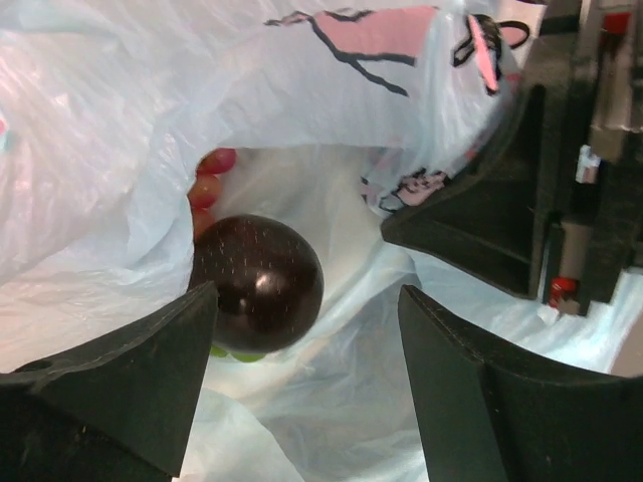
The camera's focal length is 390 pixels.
How far is the dark glossy ball at (256, 284) displaced sideways from the gripper fingers?
Answer: Roughly 23 mm to the left.
How far ahead along the tool axis is the dark glossy ball at (256, 284) from the TCP?
Answer: Roughly 14 mm ahead of the tips.
